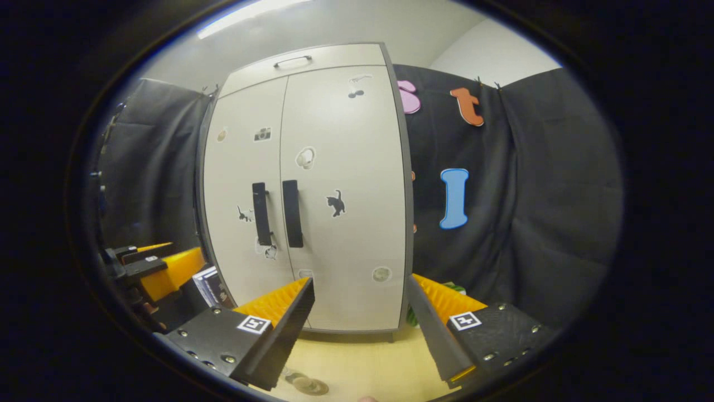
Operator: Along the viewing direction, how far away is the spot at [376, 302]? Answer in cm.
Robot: Roughly 35.9 cm
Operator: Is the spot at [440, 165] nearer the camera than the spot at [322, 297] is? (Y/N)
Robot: N
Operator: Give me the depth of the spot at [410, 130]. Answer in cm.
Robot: Roughly 66.1 cm
